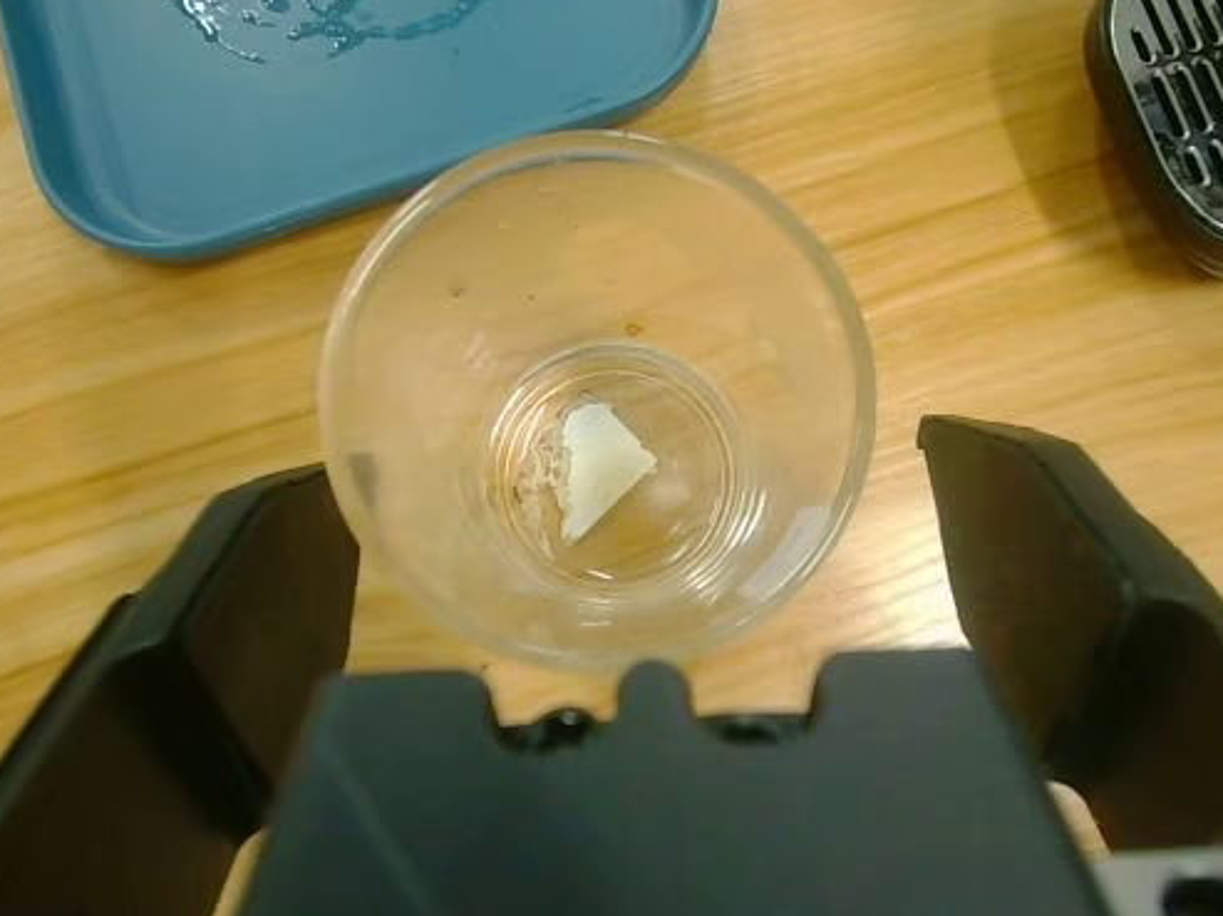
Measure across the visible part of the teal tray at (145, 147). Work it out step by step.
Physical span ≈ 16.6 cm
Edges: (8, 65), (690, 65)
Span in pixels = 690 − 8 = 682 px
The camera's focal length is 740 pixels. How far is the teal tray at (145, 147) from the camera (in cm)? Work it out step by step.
Depth = focal length × physical span / span in pixels = 740 × 16.6 / 682 = 18.0 cm
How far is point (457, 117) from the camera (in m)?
0.18
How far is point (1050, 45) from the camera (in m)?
0.19
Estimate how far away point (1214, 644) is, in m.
0.07
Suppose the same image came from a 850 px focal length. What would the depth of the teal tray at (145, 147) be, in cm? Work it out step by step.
Depth = focal length × physical span / span in pixels = 850 × 16.6 / 682 = 20.7 cm
